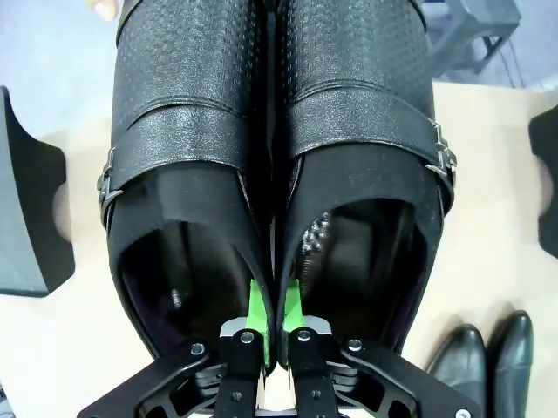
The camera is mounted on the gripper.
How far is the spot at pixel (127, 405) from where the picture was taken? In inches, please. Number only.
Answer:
2.8
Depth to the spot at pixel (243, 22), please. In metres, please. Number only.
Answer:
0.110
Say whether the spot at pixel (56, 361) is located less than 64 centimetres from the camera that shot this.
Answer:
Yes
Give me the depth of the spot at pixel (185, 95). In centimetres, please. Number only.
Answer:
10.2
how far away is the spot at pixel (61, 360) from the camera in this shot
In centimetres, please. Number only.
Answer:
35.5
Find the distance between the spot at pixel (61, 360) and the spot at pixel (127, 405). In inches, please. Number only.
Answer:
17.0
